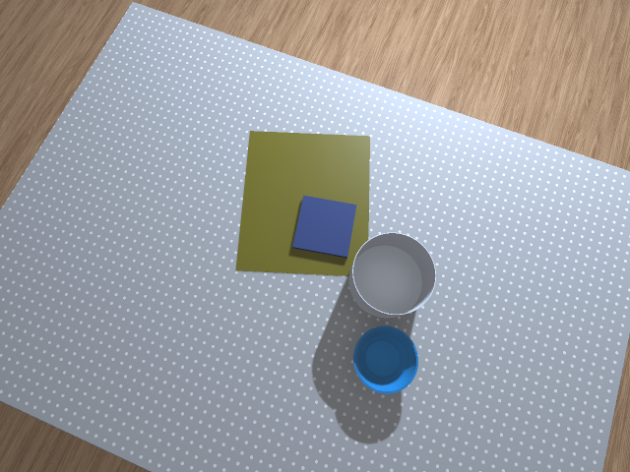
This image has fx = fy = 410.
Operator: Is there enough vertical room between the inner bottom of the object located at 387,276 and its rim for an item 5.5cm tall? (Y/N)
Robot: Y
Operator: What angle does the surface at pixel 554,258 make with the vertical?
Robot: 90 degrees
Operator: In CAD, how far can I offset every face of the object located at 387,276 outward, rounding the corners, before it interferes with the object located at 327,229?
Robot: 1.3cm
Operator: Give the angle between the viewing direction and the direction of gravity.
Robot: 15 degrees
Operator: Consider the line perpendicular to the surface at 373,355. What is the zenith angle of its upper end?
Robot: 0 degrees
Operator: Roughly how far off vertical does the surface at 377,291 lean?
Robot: 90 degrees
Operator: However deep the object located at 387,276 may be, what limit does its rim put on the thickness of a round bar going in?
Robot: 12.6cm
